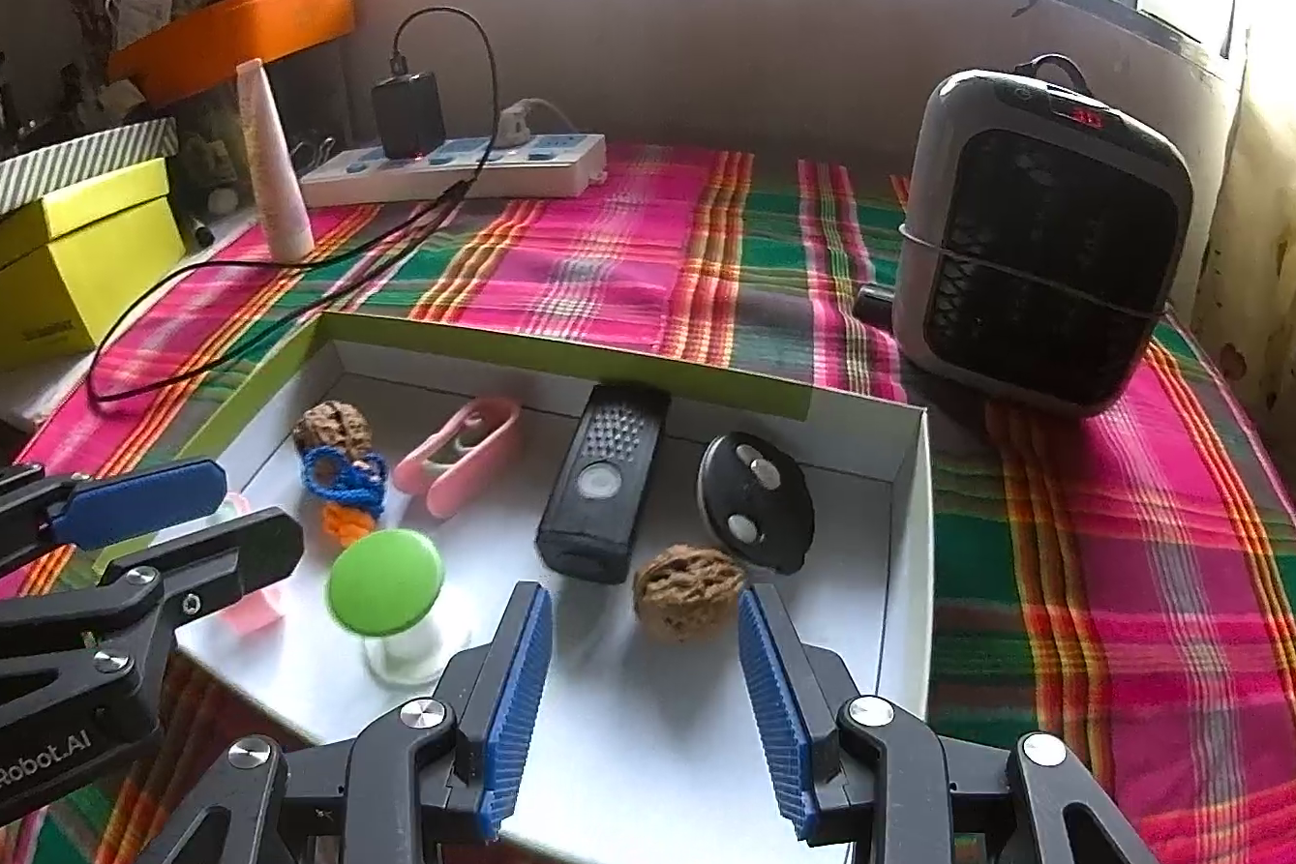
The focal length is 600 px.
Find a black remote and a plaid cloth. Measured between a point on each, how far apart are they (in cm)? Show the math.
Black remote: pixel (587, 532), depth ≈ 16.1 cm
Plaid cloth: pixel (1130, 597), depth ≈ 15.6 cm
Offset across the image ≈ 19.5 cm
Depth offset = 16.1 − 15.6 = 0.5 cm
Straight-line distance = √(offset across the image² + depth offset²) = √(19.5² + 0.5²) = 19.5 cm
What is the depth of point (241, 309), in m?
0.308
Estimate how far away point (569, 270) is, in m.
0.300
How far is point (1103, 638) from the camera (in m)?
0.147
